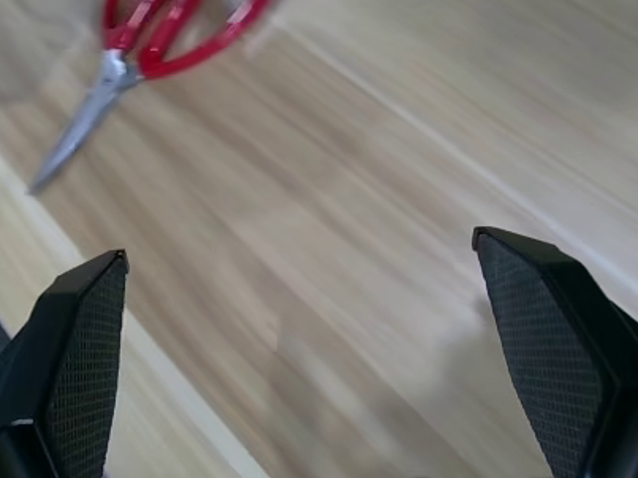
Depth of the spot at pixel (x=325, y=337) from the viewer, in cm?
around 24.8 centimeters
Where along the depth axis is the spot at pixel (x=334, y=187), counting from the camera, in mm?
around 254 millimeters
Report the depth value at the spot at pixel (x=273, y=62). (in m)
around 0.271 meters
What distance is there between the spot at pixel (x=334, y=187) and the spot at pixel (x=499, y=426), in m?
around 0.108 meters
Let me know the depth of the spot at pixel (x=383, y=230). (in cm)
around 24.5 centimeters
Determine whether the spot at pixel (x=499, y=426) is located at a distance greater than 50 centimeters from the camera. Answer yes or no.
no
